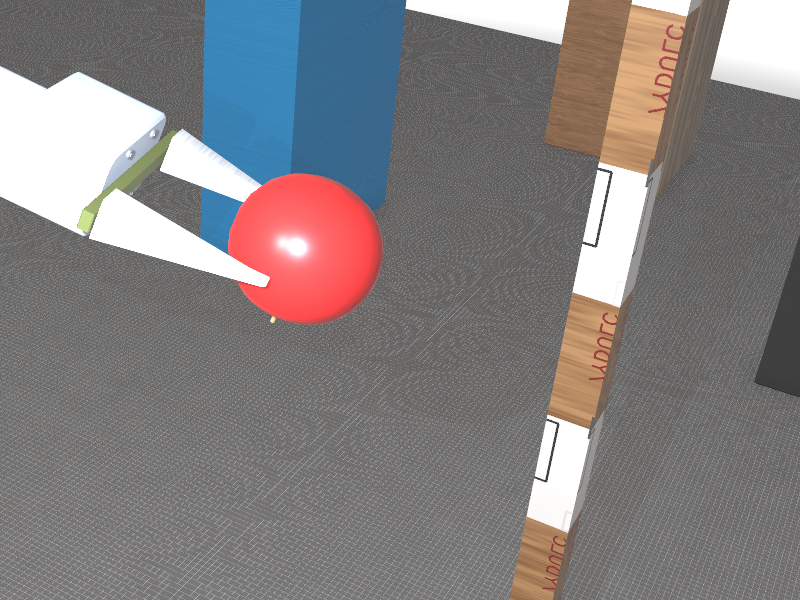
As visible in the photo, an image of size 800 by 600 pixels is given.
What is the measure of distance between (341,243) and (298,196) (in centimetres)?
3.1

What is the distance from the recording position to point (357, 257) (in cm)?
52.6

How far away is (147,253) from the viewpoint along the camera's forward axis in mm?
506

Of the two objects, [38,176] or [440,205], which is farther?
[440,205]

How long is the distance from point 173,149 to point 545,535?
0.75m

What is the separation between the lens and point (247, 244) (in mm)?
525

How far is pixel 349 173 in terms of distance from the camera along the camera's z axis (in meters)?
2.66

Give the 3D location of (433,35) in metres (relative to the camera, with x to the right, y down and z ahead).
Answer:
(0.132, -1.045, 4.384)

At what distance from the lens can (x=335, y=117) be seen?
2.50 metres

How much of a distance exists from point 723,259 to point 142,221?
2516mm

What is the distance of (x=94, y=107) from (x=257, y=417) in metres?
1.52

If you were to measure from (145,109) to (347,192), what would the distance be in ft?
0.37

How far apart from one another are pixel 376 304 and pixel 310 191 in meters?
1.91

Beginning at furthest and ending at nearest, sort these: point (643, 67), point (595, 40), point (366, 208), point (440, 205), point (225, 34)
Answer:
point (595, 40) > point (440, 205) > point (225, 34) > point (643, 67) > point (366, 208)

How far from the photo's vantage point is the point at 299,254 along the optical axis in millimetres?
515

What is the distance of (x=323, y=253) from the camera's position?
0.52m

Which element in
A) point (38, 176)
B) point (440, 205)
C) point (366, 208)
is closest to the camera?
point (38, 176)

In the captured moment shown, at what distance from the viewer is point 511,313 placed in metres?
2.46

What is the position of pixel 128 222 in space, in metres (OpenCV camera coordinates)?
(-0.122, -0.035, 0.498)

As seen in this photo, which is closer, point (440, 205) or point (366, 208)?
point (366, 208)

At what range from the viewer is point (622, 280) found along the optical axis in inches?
40.69

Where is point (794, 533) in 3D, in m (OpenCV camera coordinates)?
(0.672, 0.398, 1.891)
